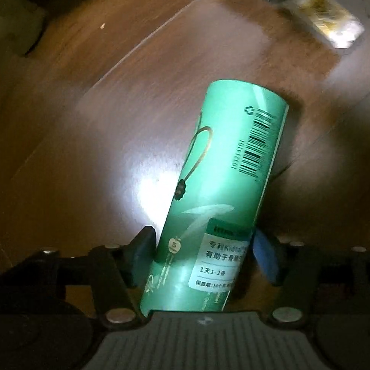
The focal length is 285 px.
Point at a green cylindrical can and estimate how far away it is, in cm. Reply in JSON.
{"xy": [222, 191], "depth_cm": 12.2}
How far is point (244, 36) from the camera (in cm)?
17.2
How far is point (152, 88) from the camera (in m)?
0.182
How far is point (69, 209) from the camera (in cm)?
18.9
